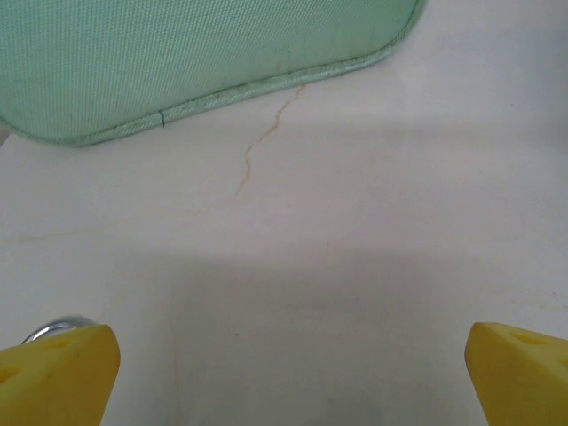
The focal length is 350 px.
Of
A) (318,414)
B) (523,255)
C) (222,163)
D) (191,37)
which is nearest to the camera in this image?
(318,414)

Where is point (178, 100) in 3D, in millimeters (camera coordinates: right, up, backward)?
(-63, 66, -207)

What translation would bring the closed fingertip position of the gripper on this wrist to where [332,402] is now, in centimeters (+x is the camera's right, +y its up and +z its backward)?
(1.6, -3.7, -3.7)

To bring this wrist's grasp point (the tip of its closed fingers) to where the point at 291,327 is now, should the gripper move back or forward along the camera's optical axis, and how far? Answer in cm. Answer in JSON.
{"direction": "forward", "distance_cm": 5.4}

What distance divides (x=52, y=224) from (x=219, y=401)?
0.14 m

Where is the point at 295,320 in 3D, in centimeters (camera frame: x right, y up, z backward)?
(0.5, -4.6, -14.9)

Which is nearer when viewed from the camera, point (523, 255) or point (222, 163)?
point (523, 255)

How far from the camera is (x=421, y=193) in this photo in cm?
17.4

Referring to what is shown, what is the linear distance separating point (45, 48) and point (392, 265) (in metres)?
0.19

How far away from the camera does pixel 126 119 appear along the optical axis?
8.18 inches

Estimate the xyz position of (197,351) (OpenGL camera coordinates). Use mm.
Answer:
(-37, -59, -148)

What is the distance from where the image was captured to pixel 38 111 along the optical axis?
0.618 ft

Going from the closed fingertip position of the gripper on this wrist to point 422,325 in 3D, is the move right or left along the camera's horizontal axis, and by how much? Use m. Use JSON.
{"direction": "right", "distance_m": 0.054}

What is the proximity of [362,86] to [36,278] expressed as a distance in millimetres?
215

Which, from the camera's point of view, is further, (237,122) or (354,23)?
(237,122)

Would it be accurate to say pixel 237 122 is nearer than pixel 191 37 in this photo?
No

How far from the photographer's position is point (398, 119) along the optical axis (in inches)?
7.97

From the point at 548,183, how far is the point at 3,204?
11.87 inches

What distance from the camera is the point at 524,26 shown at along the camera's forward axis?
0.23 meters

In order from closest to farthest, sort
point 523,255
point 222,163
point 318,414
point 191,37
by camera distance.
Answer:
point 318,414, point 523,255, point 191,37, point 222,163

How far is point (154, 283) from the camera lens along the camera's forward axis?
0.17m

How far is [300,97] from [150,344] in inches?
6.51

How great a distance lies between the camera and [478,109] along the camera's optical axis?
0.20m

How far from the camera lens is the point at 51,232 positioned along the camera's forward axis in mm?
193

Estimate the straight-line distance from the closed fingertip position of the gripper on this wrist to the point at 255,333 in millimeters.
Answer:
59

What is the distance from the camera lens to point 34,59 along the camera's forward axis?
0.552ft

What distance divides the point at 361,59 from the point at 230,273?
15.4 centimetres
